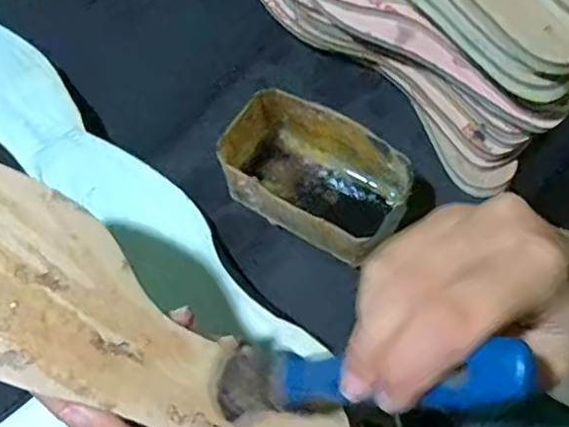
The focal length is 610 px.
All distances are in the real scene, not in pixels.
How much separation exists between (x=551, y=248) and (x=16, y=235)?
23.7 centimetres

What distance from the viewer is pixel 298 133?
46.3 cm

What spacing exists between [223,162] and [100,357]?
16.3cm

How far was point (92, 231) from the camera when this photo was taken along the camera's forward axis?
30.4 cm

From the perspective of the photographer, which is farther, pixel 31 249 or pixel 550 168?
pixel 550 168

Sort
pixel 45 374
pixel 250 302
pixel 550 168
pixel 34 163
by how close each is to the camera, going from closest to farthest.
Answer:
pixel 45 374 → pixel 250 302 → pixel 34 163 → pixel 550 168

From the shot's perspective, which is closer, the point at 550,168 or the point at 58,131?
the point at 58,131

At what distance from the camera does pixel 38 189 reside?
0.306m

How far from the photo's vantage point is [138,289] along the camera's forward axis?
301 millimetres

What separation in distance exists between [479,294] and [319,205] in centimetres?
26.7

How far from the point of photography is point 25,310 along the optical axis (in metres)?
0.283

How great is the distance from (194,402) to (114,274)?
7.3 centimetres

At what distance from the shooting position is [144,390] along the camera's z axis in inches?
11.13

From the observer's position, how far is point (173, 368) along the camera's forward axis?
0.290 metres

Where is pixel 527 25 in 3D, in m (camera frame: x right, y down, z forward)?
(0.137, -0.105, 0.344)

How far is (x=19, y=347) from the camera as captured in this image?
0.276 m

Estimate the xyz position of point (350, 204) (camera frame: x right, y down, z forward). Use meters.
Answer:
(0.048, -0.006, 0.443)

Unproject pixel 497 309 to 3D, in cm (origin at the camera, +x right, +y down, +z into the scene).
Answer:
(6.4, 2.9, 17.9)

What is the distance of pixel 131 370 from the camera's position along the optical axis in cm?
28.4

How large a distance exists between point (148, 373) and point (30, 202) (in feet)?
0.331

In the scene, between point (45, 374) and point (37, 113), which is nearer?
point (45, 374)

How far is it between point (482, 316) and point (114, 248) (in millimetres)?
191

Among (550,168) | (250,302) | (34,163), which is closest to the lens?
(250,302)
